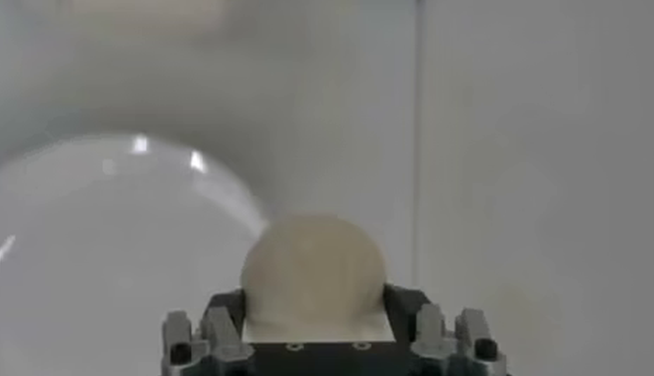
Along the camera's viewing axis, the plate at [55, 292] is 37.9 cm out.
In this image, the depth of the surface at [405, 66] is roughly 58.4 cm.
From where the picture was taken, the surface at [10, 196] is about 35.5 cm away.
In this image, the depth of the surface at [40, 247] is roughly 37.3 cm.
The z-distance from the camera to the surface at [173, 41] is 44.4 cm.
Of the surface at [120, 258] and the surface at [523, 117], the more remote from the camera is the surface at [523, 117].
